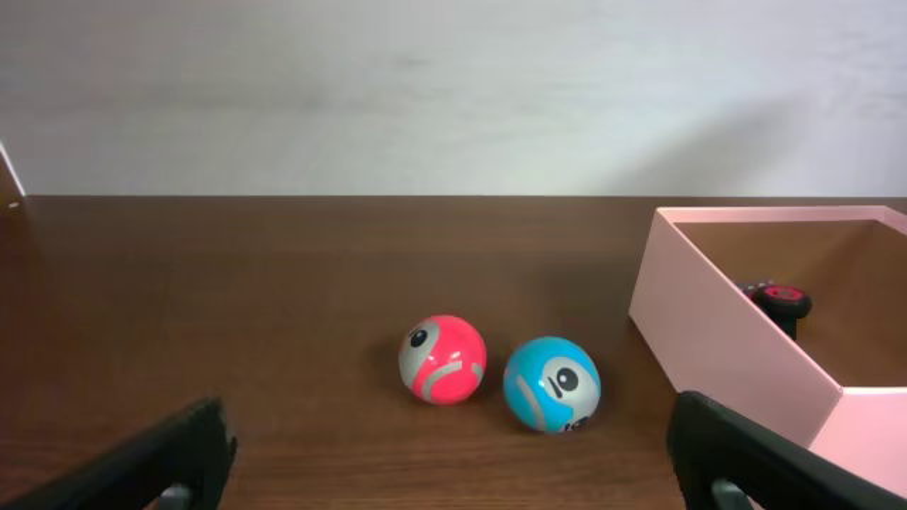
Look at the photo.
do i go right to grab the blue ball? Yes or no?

Yes

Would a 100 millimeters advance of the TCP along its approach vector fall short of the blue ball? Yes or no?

Yes

